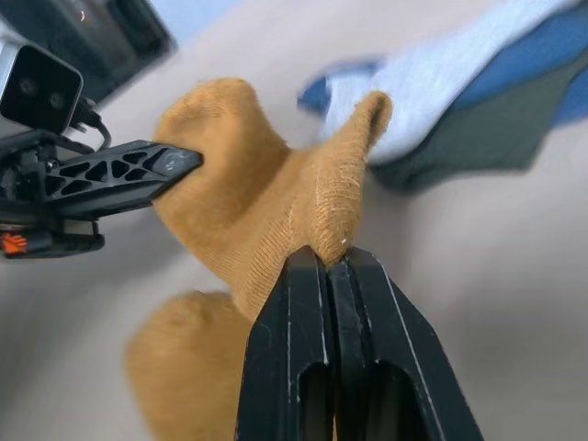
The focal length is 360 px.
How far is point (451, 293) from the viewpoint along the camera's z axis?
0.143 metres

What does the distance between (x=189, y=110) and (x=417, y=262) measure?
119 millimetres

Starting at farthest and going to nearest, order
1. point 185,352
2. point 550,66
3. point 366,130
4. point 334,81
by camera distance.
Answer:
point 334,81 → point 550,66 → point 185,352 → point 366,130

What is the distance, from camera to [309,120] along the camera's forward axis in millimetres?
274

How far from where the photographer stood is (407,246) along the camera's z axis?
0.542 ft

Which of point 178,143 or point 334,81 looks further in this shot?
point 334,81

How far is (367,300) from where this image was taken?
0.066m

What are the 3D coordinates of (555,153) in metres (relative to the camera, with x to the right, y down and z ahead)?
(0.121, -0.030, 0.164)

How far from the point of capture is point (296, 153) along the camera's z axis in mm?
174

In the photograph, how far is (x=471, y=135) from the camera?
18.0 cm

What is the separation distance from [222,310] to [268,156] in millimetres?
69

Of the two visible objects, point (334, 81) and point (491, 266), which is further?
point (334, 81)

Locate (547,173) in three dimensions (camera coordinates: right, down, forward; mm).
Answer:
(114, -20, 159)

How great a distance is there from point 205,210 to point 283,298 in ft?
0.299

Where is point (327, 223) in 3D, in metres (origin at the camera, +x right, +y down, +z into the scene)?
(0.009, 0.001, 0.086)

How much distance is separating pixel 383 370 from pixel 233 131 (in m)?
0.118

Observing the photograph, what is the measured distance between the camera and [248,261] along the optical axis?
0.128 m

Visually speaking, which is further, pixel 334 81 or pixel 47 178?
pixel 334 81

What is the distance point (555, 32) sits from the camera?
180mm

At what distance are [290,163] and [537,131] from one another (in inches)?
4.58

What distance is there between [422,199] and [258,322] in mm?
136

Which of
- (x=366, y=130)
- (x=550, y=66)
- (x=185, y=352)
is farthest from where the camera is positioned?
(x=550, y=66)

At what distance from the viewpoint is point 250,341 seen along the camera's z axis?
0.203 feet
